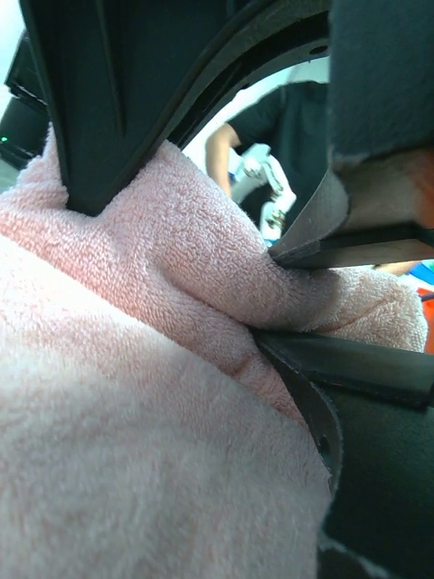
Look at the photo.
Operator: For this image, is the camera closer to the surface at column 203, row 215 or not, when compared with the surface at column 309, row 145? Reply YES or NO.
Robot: YES
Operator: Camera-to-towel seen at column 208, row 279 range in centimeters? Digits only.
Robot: 12.2
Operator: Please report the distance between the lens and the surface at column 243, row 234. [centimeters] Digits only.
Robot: 12.6
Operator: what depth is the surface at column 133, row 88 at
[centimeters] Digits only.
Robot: 11.9
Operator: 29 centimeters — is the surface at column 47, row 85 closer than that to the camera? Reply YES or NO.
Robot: YES
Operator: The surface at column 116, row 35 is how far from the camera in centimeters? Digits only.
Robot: 11.4
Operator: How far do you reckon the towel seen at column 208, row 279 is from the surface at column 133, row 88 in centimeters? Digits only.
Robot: 6.9
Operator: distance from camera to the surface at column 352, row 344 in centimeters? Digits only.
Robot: 13.0
